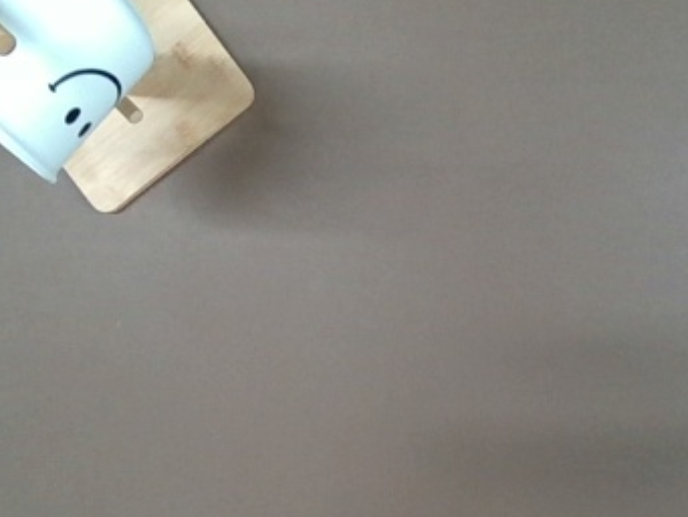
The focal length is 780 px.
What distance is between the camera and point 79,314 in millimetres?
654

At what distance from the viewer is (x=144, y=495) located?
652 mm

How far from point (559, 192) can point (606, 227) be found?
46mm

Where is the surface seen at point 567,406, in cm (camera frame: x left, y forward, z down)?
(-18.3, 62.9, 12.2)

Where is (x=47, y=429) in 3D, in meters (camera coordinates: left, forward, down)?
(0.252, 0.656, 0.145)

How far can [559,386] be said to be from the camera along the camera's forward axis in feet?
2.063

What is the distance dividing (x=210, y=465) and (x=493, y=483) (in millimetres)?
237

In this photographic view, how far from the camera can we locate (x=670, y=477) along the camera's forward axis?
2.045 feet

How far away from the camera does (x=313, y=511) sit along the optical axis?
0.642 m

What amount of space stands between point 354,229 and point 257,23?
0.591ft

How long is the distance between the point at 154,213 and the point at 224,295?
8.9 centimetres

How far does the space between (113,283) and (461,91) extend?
322mm

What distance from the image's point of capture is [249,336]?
2.116 feet

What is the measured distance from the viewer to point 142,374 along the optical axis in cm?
65.1

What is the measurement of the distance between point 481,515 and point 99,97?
0.447 m

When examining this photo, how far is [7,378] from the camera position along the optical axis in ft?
2.159

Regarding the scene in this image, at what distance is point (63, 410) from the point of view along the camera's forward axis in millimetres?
655

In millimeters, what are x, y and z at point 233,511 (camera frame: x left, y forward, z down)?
(94, 647, 215)
